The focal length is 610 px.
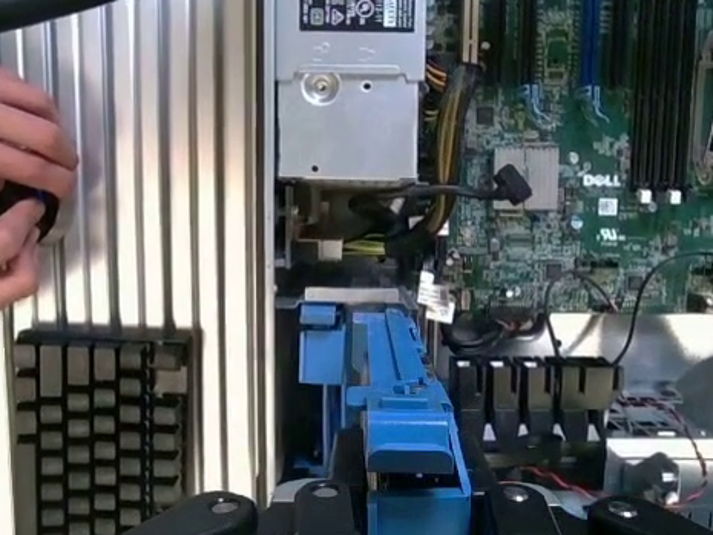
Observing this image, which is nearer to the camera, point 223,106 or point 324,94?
point 324,94

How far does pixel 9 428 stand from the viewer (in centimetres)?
45.7

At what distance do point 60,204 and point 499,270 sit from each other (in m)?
0.313

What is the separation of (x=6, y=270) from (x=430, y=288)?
0.859ft

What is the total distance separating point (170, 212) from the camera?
44.4cm

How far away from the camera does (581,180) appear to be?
0.421 meters

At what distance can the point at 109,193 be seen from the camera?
44.4 cm

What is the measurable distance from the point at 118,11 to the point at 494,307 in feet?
1.115

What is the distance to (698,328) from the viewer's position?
44.2 cm

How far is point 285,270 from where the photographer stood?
12.81 inches

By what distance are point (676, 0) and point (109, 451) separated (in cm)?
49.9

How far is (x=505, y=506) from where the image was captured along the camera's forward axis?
0.342 ft

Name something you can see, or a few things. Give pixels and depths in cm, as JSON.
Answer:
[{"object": "keyboard", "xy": [100, 443], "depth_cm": 42.2}, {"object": "disk", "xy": [410, 436], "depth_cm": 12.1}]

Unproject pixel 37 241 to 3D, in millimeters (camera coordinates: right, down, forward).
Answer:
(-223, -18, 421)

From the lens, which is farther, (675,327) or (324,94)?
(675,327)

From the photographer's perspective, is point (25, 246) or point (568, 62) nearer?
point (25, 246)

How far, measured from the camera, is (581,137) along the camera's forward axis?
0.418 meters

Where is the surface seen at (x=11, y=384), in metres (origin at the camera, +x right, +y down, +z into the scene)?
(-0.263, 0.089, 0.456)
